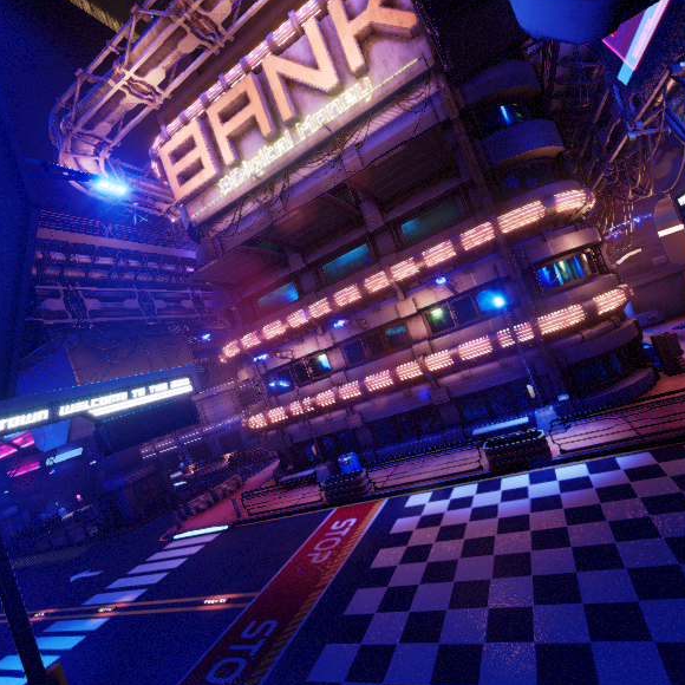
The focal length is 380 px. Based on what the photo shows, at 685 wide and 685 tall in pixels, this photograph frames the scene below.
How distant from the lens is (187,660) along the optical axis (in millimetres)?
9961

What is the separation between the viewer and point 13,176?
24.5 feet

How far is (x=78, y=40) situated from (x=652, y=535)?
9373cm

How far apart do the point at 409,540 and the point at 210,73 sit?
2844 centimetres

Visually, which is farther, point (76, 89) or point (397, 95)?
point (76, 89)

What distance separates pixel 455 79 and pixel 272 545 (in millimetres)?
21173

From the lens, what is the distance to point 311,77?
18228 millimetres

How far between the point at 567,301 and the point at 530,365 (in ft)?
10.3

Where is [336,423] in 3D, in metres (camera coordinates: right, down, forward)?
(-0.34, 4.62, 21.45)

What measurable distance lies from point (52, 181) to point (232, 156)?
5960 centimetres

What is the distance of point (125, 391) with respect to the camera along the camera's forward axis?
9412 mm

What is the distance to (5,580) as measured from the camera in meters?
6.51

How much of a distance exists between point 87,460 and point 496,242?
62103 mm

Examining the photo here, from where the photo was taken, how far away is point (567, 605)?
7.08m

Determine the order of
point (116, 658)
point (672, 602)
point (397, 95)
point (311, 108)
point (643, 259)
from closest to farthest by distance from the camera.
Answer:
1. point (672, 602)
2. point (116, 658)
3. point (397, 95)
4. point (311, 108)
5. point (643, 259)

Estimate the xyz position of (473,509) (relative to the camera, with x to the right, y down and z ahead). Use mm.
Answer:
(4281, 5471, 12116)

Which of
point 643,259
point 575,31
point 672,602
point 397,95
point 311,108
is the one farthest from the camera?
point 643,259

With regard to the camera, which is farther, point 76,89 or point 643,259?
point 643,259

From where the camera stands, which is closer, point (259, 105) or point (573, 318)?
point (573, 318)

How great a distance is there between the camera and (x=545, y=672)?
5.98 meters

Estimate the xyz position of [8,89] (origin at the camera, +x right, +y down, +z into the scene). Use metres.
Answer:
(-51.45, -39.09, 60.98)

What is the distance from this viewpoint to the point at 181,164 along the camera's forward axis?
874 inches

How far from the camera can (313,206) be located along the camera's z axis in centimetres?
1653
